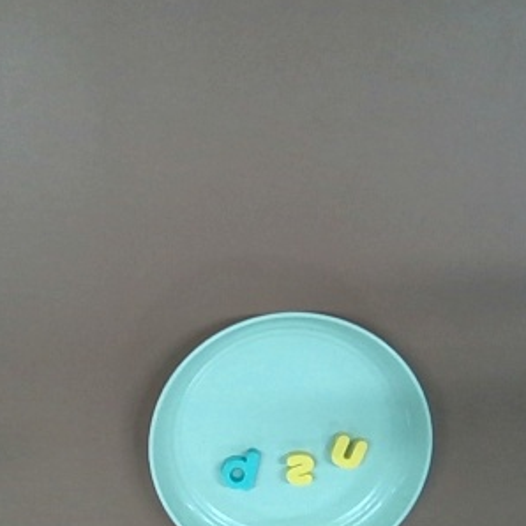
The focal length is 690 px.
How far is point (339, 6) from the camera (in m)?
0.426
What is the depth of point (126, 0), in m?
0.424
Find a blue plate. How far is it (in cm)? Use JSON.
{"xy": [272, 390], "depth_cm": 48.6}
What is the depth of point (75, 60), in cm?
43.2
